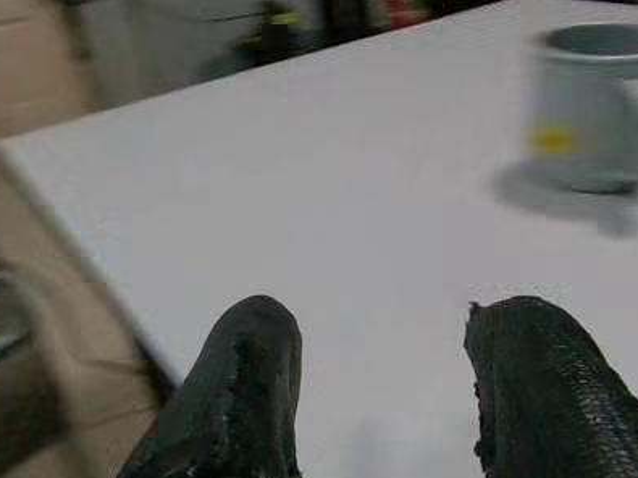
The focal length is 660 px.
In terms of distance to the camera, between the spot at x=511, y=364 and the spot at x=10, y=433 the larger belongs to the spot at x=10, y=433.
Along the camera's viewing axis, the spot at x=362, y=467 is 0.228 m out.
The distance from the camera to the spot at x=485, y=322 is 0.090 m.
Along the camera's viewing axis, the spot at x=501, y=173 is 0.425 m out.
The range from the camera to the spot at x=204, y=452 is 0.063 m.
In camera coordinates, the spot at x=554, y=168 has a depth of 0.392 m.
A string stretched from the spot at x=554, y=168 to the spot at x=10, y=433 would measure 0.699 m.
